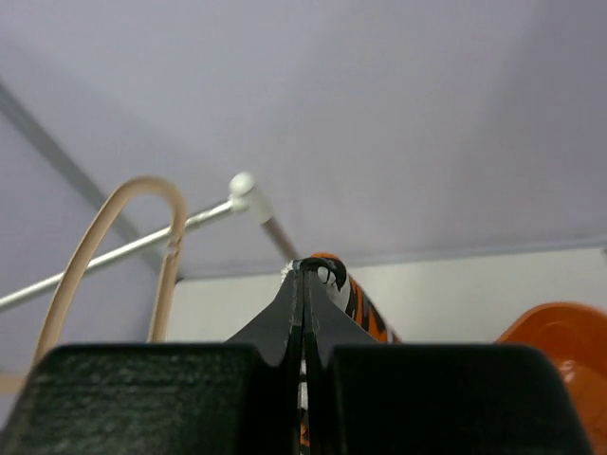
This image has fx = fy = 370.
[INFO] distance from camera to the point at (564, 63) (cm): 56.0
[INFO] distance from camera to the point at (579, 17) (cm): 51.6
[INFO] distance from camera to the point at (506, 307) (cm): 75.1
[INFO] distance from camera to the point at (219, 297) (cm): 106.6
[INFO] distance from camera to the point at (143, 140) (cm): 80.0
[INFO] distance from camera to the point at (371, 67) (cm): 61.4
